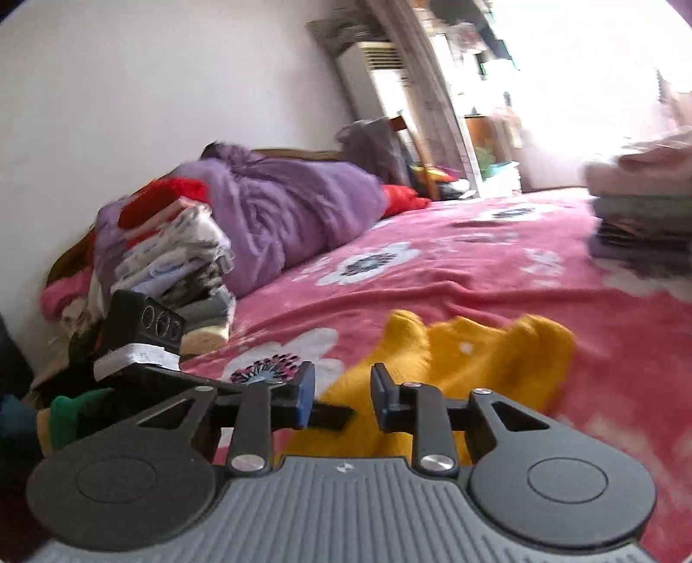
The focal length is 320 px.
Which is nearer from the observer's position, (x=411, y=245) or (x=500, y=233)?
(x=500, y=233)

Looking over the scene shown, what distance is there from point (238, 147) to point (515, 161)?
278.9cm

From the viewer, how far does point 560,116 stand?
219.0cm

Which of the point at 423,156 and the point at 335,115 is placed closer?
the point at 423,156

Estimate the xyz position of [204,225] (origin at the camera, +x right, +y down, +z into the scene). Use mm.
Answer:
(-267, -132, 572)

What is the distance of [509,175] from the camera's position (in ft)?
8.037

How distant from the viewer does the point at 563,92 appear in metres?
2.040

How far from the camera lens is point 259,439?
65mm

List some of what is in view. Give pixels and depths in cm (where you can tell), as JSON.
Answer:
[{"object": "purple blanket", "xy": [285, 212], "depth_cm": 86.2}, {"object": "sweater", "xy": [466, 360]}]

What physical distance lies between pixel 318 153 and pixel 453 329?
1.732 m

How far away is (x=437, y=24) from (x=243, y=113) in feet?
5.682

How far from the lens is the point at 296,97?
180.8cm

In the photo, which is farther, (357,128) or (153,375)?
(357,128)

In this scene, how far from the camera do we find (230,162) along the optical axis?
101.1 cm

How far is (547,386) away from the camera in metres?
0.179

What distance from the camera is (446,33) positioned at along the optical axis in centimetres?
178.5

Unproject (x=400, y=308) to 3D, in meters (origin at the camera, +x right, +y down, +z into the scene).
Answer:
(0.075, 0.019, 0.421)

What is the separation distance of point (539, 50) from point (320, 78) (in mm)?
2168
